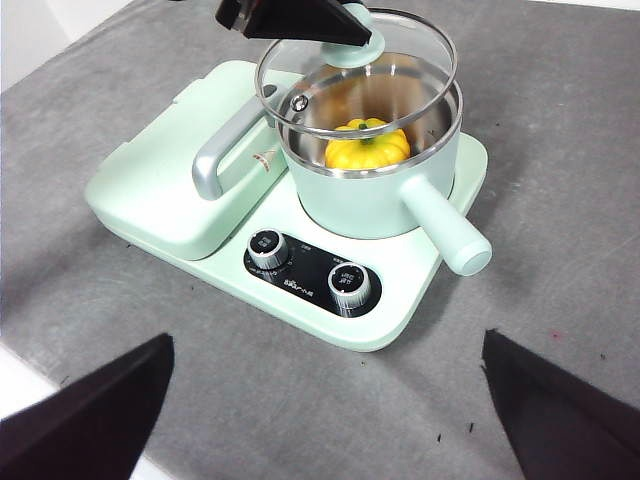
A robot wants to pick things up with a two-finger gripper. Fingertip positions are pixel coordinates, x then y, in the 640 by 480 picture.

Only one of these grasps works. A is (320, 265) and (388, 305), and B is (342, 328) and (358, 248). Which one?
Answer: A

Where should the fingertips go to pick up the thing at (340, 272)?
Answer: [[318, 296], [382, 280]]

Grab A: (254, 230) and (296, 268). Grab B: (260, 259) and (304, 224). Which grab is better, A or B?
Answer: A

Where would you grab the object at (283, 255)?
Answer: [[248, 226], [293, 281]]

